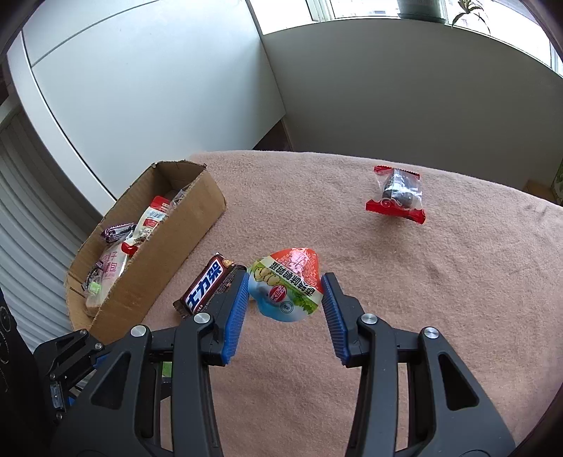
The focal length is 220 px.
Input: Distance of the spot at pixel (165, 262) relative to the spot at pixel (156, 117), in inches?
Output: 12.2 inches.
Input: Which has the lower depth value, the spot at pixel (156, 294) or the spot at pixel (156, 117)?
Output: The spot at pixel (156, 294).
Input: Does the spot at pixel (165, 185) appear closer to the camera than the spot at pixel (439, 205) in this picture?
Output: Nope.
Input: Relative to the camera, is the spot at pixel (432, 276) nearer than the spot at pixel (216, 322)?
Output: Nope.
